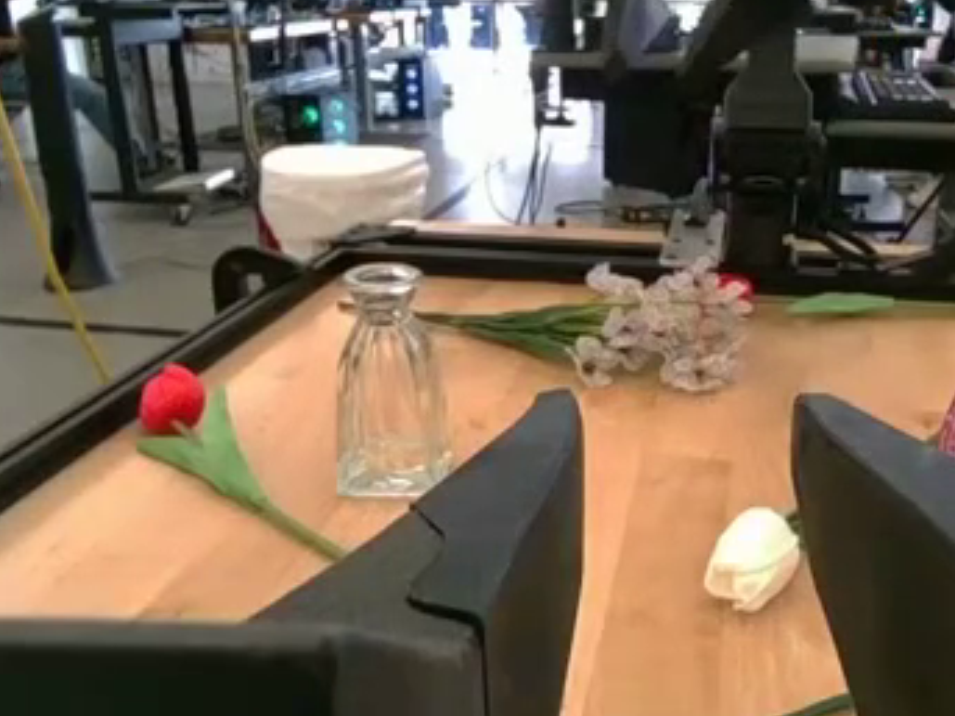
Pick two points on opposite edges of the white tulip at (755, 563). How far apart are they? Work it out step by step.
Actual span: about 3.3 cm
Edge pixels: (723, 532), (781, 589)
Span in the image = sqrt((781 - 723)^2 + (589 - 532)^2) = 81 px
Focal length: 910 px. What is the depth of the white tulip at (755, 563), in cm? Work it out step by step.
Depth = focal length * actual span / span in the image = 910 * 3.3 / 81 = 37.1 cm
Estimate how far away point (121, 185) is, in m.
4.190
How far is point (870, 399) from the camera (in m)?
0.574
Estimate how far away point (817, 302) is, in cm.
71.9
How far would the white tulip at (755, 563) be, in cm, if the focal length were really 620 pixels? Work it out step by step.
Depth = focal length * actual span / span in the image = 620 * 3.3 / 81 = 25.3 cm
